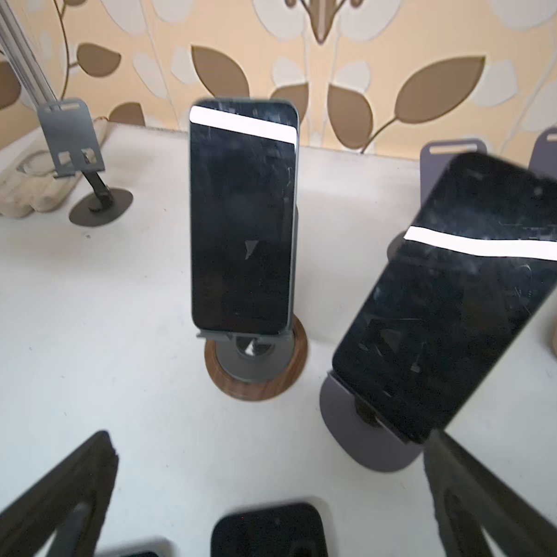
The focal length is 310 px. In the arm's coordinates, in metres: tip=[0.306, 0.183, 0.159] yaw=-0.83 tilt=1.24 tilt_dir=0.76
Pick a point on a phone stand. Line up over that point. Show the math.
Phone stand: at (365, 439)
Spot straight below the gripper: (283, 530)
Gap right in the image ≈ 0.064 m
Gap up in the image ≈ 0.052 m
Image right, in the arm's axes = (cos(yaw), sin(yaw)) = (cos(-0.83), sin(-0.83)) = (0.675, -0.738)
Image up, in the arm's axes = (-sin(yaw), cos(yaw)) = (0.738, 0.675)
Move = gap right × image right + gap up × image up = 0.064 × (0.675, -0.738) + 0.052 × (0.738, 0.675) = (0.082, -0.012) m
New position = tip + move = (0.306, 0.183) + (0.082, -0.012) = (0.388, 0.171) m
Distance to move = √(0.082² + (-0.012)²) = 0.083 m
Lined up before moving (within 0.02 m)? 0.083 ≥ 0.02, so no
